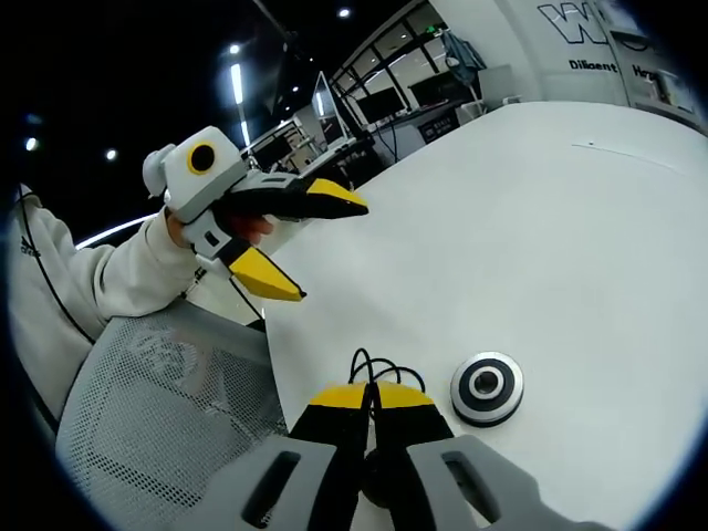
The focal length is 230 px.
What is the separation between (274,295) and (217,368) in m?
0.167

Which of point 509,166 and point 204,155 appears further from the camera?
point 509,166

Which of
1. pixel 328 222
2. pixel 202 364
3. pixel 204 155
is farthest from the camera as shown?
pixel 328 222

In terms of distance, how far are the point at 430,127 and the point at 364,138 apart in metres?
1.440

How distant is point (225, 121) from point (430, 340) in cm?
456.6

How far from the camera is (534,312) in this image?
0.420 feet

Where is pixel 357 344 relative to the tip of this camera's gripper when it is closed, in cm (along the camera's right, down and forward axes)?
(-0.8, 0.1, 7.1)

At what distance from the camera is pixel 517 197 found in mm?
226

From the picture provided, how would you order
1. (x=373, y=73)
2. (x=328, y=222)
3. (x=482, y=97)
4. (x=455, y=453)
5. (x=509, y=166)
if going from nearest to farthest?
(x=455, y=453), (x=509, y=166), (x=328, y=222), (x=482, y=97), (x=373, y=73)

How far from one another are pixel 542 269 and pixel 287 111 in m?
5.292

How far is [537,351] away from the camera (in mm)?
109

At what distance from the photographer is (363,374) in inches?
6.67

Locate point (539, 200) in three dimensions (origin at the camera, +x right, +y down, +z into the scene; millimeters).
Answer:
(199, -80, 201)

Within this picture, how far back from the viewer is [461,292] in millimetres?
179

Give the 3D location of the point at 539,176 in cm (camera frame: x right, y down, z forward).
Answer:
(23.8, -12.9, 23.0)

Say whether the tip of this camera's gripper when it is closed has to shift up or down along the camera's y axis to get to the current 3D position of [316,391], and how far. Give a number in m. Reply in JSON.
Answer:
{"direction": "down", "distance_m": 0.039}

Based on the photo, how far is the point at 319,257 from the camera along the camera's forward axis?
376mm

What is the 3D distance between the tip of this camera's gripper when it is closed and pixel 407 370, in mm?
39

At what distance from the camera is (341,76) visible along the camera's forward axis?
131.42 inches

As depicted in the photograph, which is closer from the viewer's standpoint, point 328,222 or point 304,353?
point 304,353

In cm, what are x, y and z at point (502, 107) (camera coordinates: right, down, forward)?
(58.0, -68.2, 66.3)

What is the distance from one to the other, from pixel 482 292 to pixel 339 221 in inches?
13.57

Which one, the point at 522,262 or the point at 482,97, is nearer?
the point at 522,262

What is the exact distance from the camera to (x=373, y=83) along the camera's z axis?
3142mm

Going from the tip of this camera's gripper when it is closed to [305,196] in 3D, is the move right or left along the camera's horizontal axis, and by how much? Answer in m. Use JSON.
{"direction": "left", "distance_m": 0.046}

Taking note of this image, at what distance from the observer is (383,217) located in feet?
1.198

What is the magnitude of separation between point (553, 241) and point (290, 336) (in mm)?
291
